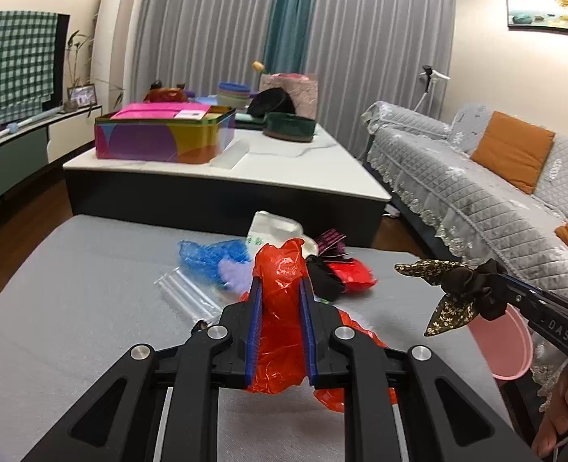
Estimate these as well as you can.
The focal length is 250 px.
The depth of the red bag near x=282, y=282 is 113 millimetres.
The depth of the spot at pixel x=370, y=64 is 1756 millimetres.
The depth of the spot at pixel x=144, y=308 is 253 millimetres.
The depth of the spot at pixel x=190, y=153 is 365 millimetres.
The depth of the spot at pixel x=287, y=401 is 196 millimetres.
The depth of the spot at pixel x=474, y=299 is 174 millimetres.
